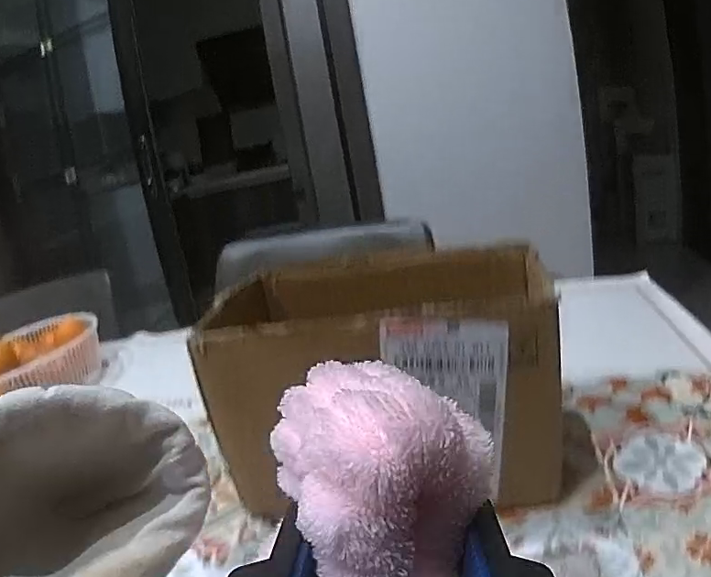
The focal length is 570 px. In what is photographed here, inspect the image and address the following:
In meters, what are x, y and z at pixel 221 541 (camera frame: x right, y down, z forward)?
(-0.101, 0.183, 0.378)

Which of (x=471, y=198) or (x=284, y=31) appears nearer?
(x=471, y=198)

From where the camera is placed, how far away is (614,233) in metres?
3.499

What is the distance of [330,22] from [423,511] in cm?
159.0

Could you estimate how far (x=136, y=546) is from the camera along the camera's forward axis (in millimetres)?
141

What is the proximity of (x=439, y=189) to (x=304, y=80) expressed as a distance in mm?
562

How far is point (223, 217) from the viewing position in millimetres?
3730

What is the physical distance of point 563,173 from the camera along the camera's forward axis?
4.897 ft

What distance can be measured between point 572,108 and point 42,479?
5.139 feet

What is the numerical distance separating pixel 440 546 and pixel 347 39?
1568 mm

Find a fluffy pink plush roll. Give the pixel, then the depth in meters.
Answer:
(379, 471), 0.098 meters

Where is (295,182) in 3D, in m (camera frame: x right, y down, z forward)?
(-0.205, -0.364, 1.907)

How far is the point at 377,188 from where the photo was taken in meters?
1.597

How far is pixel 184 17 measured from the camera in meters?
3.503

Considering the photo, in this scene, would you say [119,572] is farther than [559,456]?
No

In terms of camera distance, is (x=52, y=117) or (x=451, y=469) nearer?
(x=451, y=469)

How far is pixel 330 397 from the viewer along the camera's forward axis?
12.0 cm

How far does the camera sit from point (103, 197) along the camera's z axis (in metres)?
1.858
